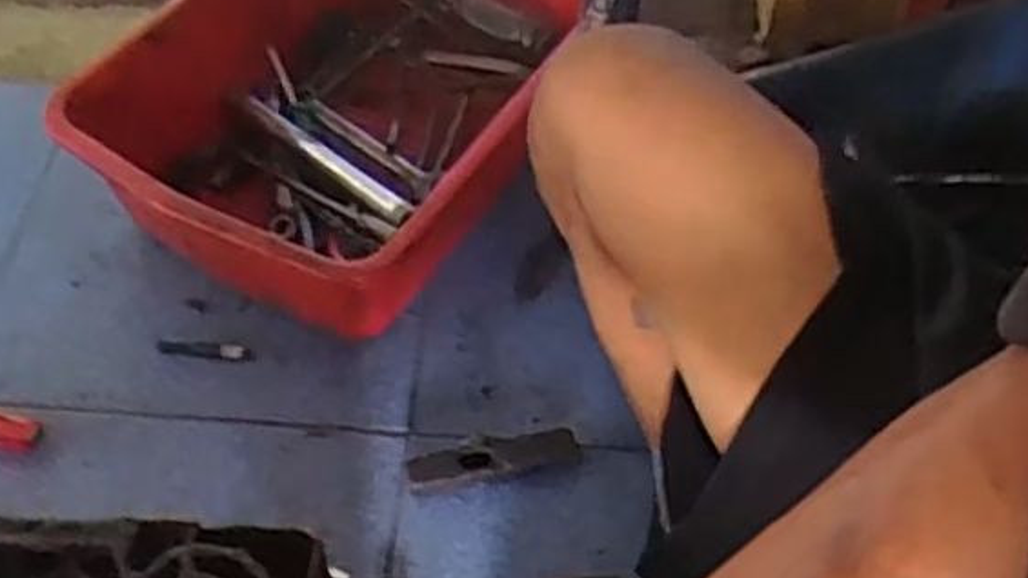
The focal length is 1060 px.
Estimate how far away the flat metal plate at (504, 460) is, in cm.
83.1
